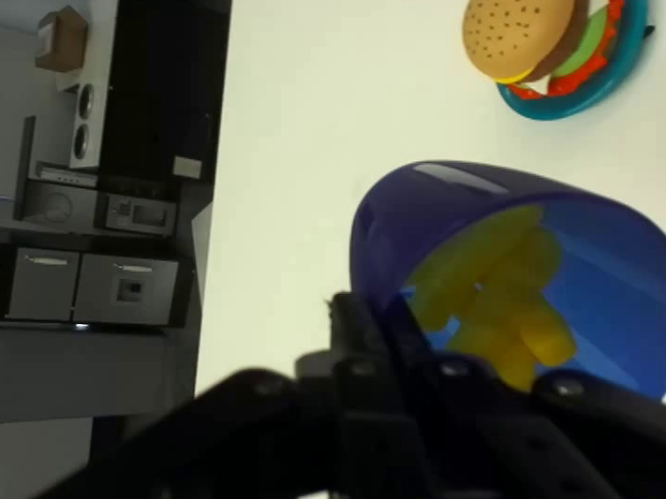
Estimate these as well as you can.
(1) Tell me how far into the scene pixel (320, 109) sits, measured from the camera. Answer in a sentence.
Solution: The estimated depth of pixel (320, 109) from the camera is 24.3 inches.
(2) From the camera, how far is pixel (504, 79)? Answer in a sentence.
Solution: Along the camera's viewing axis, pixel (504, 79) is 15.9 inches out.
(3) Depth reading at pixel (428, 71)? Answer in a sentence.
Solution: The range from the camera to pixel (428, 71) is 20.4 inches.
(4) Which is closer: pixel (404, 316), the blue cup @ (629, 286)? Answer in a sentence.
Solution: The nearer to the camera, of pixel (404, 316) and the blue cup @ (629, 286), is pixel (404, 316).
